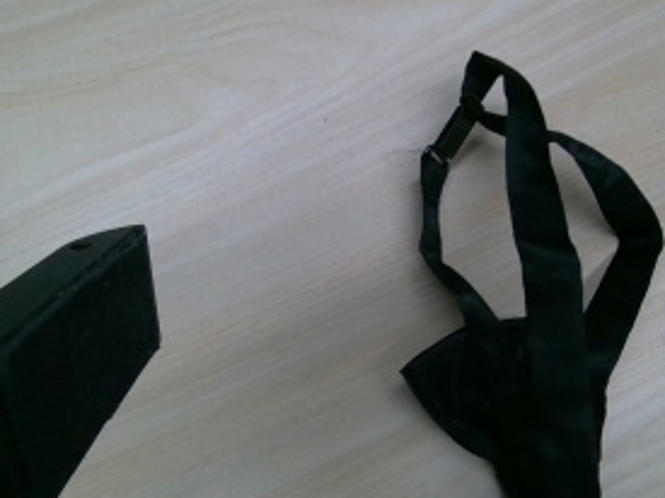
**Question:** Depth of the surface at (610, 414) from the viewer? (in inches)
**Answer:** 6.5 in.

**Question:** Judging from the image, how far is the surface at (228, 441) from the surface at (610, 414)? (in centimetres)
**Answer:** 12.4 cm.

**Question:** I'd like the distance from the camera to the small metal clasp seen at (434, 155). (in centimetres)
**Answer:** 17.7 cm.

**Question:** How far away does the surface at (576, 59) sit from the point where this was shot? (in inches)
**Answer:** 7.6 in.

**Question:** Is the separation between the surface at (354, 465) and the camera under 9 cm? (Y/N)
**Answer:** N.

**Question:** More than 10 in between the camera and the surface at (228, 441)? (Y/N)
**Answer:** N.

